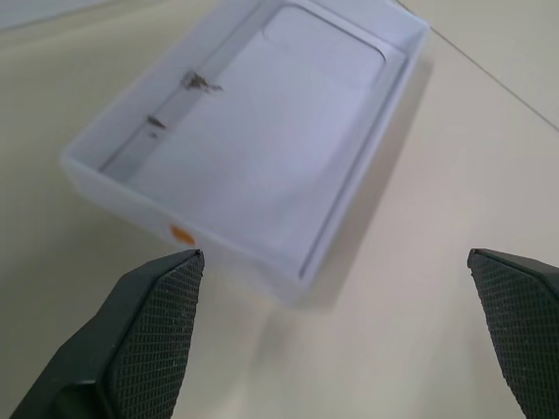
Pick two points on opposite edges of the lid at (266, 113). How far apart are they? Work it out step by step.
Real size: about 12.6 cm
Opposite edges: (163, 59), (390, 178)
Size in the image = sqrt((390 - 163)^2 + (178 - 59)^2) = 256 px
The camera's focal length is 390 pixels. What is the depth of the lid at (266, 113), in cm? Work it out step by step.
Distance = focal length * real size / size in the image = 390 * 12.6 / 256 = 19.2 cm
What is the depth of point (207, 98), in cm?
19.0
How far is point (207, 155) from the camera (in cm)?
17.5
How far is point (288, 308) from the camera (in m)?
0.15
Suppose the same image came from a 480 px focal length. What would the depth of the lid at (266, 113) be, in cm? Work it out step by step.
Distance = focal length * real size / size in the image = 480 * 12.6 / 256 = 23.6 cm
